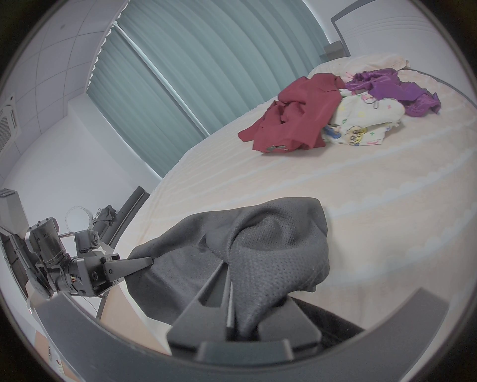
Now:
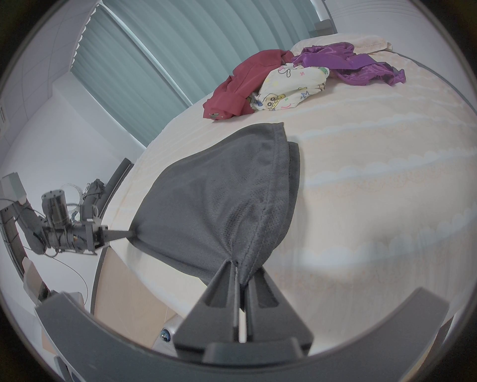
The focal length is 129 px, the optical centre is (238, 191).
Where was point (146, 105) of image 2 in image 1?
[162, 134]
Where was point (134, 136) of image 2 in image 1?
[149, 165]
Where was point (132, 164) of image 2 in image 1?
[146, 194]
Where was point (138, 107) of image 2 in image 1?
[154, 136]
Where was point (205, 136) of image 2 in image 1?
[262, 174]
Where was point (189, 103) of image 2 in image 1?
[206, 133]
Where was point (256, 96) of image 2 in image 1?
[334, 127]
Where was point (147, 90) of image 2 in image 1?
[163, 119]
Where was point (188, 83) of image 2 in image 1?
[205, 113]
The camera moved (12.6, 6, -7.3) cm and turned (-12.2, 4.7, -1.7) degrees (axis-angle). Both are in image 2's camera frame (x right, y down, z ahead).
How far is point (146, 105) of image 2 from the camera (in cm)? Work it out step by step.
Match in image 1: (162, 134)
Lens distortion: too large to triangulate
Depth by eye ≈ 147.6 cm
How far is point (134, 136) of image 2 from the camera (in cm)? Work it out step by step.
Match in image 1: (149, 165)
Lens distortion: too large to triangulate
Depth by eye ≈ 202.5 cm
